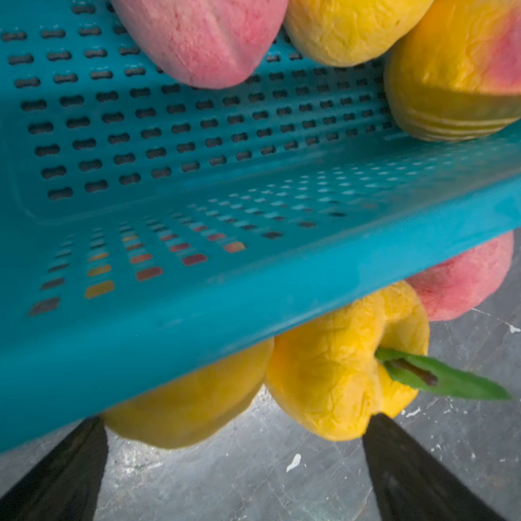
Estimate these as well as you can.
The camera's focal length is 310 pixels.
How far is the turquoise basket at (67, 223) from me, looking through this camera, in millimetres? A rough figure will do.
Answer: 133 millimetres
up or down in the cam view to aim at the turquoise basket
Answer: Up
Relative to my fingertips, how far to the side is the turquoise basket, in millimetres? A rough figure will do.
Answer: 72 millimetres left
